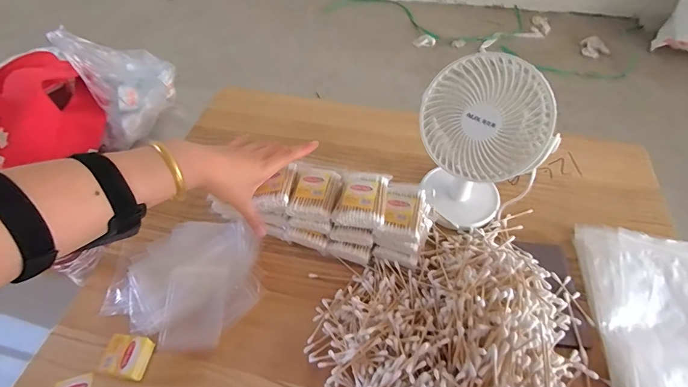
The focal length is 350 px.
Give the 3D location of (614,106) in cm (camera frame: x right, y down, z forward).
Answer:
(107.6, -34.7, 141.2)

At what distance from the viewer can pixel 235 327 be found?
1.399ft

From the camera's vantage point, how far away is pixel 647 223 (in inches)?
19.97

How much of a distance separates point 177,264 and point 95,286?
0.385ft

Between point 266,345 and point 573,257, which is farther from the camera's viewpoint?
point 573,257

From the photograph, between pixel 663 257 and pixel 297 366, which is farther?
pixel 663 257

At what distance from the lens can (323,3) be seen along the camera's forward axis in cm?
187.9

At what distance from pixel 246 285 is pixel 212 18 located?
1903 millimetres

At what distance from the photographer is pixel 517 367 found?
330mm

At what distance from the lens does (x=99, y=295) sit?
0.460m

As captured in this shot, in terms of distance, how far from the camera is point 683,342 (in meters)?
0.402

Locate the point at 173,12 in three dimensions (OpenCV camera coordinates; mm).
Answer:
(-944, -1001, 1967)

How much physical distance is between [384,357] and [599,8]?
7.051ft

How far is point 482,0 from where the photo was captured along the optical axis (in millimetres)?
1785

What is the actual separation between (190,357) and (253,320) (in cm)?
7.8

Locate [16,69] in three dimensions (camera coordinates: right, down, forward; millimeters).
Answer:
(-501, -191, 543)

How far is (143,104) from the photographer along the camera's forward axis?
2.250 ft

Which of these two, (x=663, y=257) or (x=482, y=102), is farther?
(x=663, y=257)

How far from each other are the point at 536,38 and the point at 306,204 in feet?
5.590

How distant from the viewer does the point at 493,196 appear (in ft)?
1.707

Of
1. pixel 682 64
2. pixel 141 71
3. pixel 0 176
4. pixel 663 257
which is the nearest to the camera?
pixel 0 176

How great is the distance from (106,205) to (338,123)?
42.7cm

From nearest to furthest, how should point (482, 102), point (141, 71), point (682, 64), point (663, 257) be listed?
point (482, 102)
point (663, 257)
point (141, 71)
point (682, 64)
